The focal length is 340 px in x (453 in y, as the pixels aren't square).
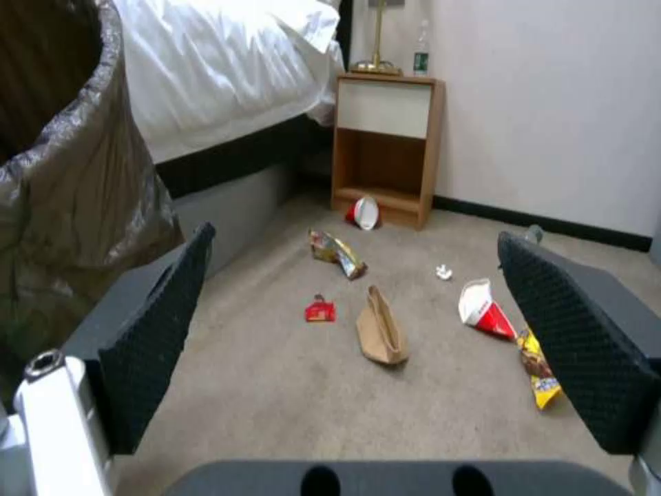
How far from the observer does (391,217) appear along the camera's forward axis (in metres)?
1.347

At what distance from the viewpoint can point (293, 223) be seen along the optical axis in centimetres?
127.6

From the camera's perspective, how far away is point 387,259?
1.066 metres

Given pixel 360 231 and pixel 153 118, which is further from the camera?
pixel 360 231

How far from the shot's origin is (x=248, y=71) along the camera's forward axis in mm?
866

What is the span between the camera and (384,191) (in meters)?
1.438

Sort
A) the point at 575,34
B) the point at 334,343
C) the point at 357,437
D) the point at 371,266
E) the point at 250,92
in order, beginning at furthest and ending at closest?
the point at 575,34
the point at 371,266
the point at 250,92
the point at 334,343
the point at 357,437

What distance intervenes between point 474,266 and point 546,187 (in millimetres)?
534

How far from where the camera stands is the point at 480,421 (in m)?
0.565

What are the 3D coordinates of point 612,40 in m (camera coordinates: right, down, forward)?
(0.956, -0.525, 1.133)

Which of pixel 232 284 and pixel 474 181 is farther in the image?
pixel 474 181

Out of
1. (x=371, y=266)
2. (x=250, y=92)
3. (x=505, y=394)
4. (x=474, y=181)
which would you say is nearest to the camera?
(x=505, y=394)

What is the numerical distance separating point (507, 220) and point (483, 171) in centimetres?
18.8

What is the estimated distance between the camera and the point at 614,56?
1142mm

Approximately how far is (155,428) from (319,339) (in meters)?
0.326

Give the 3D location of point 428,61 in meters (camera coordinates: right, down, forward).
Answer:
(0.403, -0.575, 1.391)

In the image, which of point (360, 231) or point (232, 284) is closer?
point (232, 284)

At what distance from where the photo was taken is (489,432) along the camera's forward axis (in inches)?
21.56

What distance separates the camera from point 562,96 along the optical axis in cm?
123.0

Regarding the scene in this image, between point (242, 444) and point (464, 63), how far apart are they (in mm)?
1316

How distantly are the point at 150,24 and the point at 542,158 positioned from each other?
1353mm

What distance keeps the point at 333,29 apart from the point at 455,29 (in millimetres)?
582

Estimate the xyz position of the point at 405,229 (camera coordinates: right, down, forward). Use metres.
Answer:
(0.283, -0.048, 1.293)
